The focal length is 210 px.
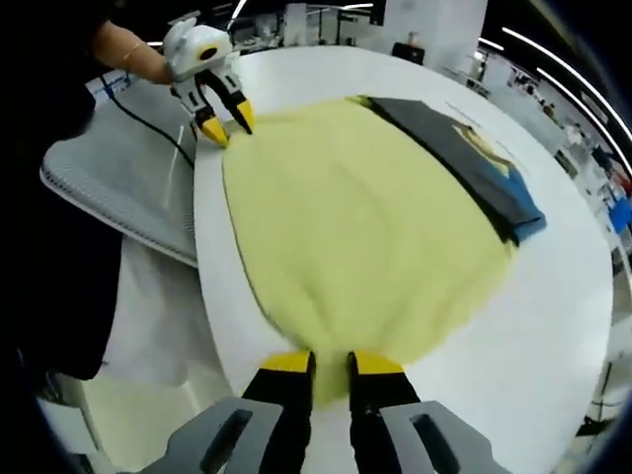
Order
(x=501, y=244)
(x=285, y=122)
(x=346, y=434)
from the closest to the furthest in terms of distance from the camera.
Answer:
(x=346, y=434)
(x=501, y=244)
(x=285, y=122)

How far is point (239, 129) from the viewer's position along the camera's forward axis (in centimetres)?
24.1

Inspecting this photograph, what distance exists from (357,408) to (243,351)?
3.41 inches

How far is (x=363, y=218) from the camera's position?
6.43 inches

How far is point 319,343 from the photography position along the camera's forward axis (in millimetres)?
119

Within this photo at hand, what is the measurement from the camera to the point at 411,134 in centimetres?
23.6

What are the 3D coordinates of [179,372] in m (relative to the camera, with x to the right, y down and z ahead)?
(-0.145, 0.118, 0.144)

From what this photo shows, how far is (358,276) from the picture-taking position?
0.139m

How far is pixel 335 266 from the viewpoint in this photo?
0.143 metres

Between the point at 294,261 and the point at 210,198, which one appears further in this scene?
the point at 210,198

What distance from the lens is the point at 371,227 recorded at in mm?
159

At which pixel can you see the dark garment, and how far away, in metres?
(464, 163), 0.213 metres

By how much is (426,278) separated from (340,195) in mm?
98

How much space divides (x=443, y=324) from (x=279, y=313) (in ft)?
0.362

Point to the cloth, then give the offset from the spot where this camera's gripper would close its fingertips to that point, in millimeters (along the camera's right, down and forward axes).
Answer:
(355,217), offset (12, -83, 36)

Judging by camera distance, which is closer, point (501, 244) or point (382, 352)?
point (382, 352)

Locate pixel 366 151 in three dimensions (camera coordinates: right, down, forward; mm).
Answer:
(44, -111, 208)

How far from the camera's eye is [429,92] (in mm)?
396

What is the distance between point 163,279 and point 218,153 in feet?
0.542

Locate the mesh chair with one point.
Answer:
(109, 179)
